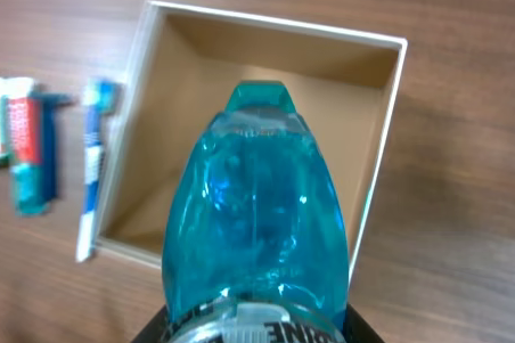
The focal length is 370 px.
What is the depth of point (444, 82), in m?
0.328
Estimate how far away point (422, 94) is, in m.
0.331
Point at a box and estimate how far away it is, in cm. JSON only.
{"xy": [205, 48], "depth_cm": 33.7}
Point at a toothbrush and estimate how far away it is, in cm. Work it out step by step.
Pixel: (99, 96)
Opposite edges: (81, 261), (101, 80)
Apparent size = sqrt((101 - 81)^2 + (261 - 80)^2) = 182 px
True size: about 18.8 cm
Distance = focal length * true size / apparent size = 370 * 18.8 / 182 = 38.2 cm
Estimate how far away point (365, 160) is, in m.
0.335
